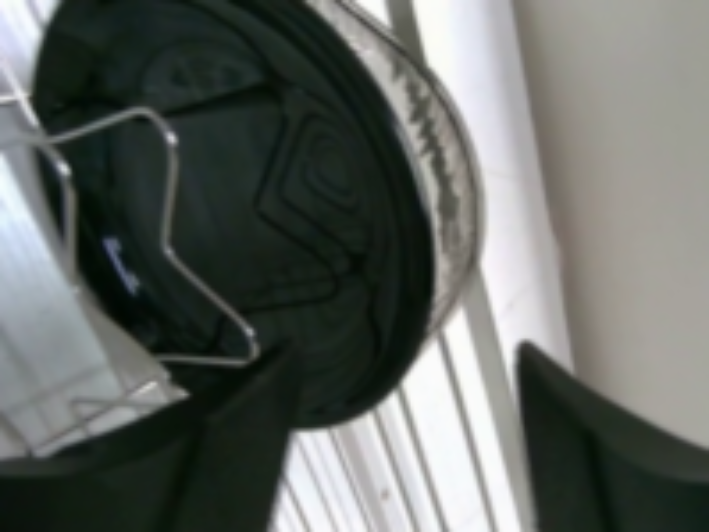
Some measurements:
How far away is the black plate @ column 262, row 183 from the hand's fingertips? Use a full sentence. The gap between the jaw tips and the black plate @ column 262, row 183 is about 62 millimeters.
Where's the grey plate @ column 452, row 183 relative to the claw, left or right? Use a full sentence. In the photo, the grey plate @ column 452, row 183 is found to the right of the gripper.
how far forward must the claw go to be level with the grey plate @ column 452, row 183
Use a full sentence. The forward offset of the grey plate @ column 452, row 183 from the gripper's fingertips along the gripper's axis is 31 millimeters.
